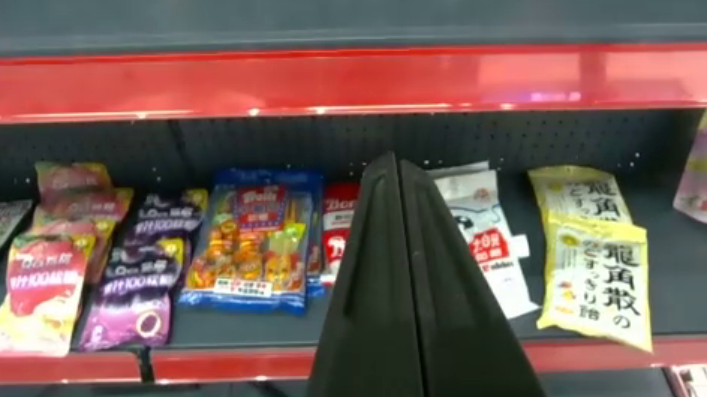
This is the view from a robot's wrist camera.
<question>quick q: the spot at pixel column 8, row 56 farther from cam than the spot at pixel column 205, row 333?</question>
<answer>No</answer>
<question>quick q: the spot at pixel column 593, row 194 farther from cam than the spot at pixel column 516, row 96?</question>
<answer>Yes</answer>
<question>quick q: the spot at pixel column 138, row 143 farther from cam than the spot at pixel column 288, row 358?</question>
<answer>Yes</answer>
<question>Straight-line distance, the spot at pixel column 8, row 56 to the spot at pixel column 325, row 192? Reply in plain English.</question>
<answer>approx 20.1 in</answer>
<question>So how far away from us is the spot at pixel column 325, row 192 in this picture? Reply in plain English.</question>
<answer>Close to 30.9 in.</answer>
